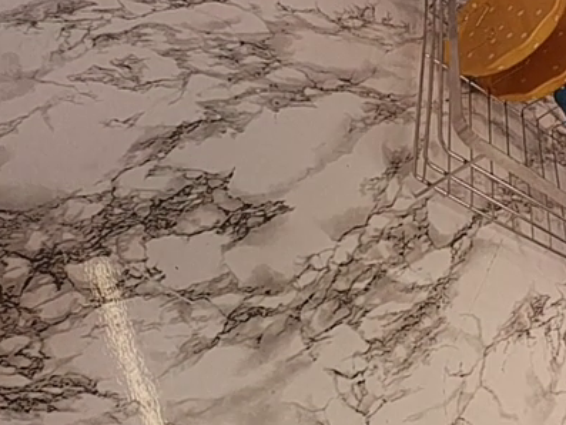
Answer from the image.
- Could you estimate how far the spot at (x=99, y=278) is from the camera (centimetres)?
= 31.0
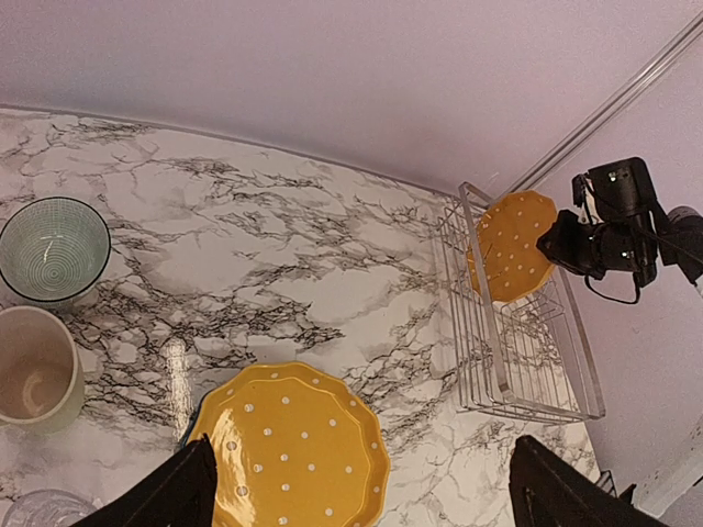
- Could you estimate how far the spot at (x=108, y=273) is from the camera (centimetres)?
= 32.5
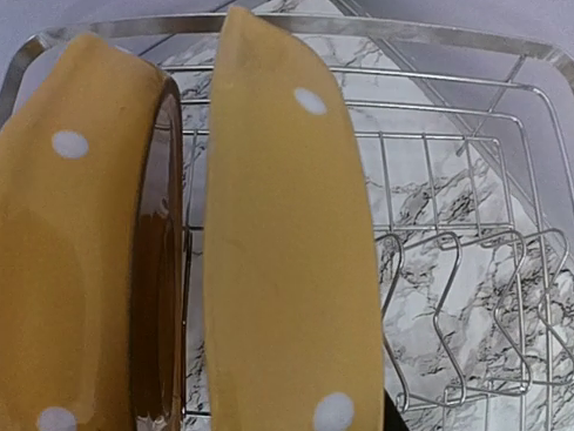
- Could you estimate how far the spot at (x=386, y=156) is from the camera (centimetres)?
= 27.7
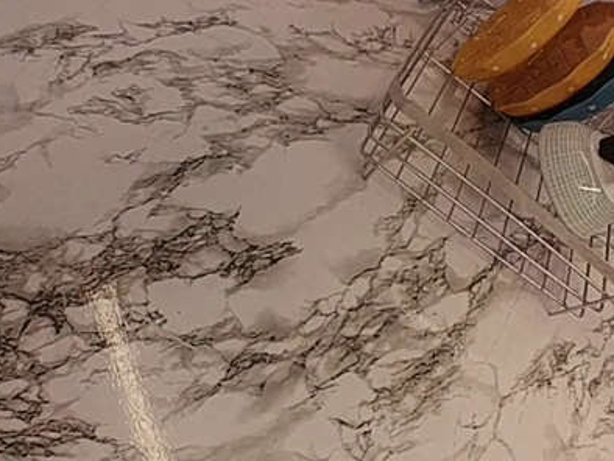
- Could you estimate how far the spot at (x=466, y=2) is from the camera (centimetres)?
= 72.7
